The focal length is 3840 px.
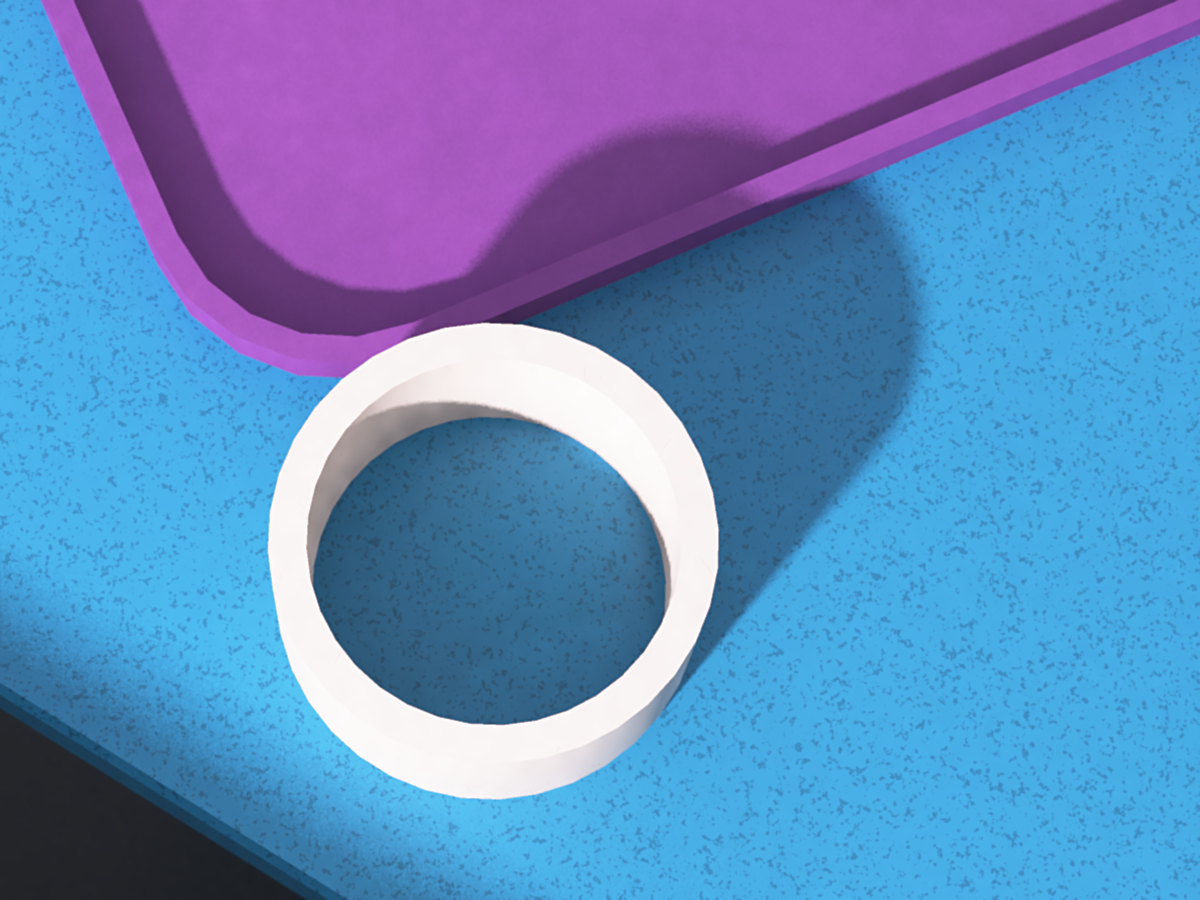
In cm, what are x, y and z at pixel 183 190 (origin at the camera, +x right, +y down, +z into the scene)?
(-9.1, -5.7, 83.9)

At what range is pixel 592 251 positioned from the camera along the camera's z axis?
0.829 metres

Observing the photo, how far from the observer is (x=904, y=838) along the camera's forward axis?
2.675ft

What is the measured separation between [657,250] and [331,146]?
0.076 metres

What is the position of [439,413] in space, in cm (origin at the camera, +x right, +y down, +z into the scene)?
(-3.4, -0.8, 82.3)

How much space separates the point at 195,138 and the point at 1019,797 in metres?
0.229

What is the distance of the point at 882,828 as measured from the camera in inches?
32.12

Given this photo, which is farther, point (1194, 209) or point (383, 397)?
point (1194, 209)

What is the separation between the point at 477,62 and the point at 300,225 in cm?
5.4

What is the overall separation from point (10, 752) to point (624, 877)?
2.525 feet

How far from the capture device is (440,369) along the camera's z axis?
787 mm

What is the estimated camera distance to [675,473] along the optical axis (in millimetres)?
783

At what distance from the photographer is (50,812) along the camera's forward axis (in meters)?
1.536

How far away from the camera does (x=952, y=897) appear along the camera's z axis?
0.813 m

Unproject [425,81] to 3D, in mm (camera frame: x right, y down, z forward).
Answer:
(-39, -81, 847)

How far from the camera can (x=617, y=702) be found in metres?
0.771

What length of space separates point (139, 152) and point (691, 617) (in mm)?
163

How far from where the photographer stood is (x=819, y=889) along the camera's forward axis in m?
0.812

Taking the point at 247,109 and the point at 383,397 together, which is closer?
the point at 383,397

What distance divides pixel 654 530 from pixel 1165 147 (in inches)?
5.69

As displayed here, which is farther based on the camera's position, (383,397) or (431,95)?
(431,95)
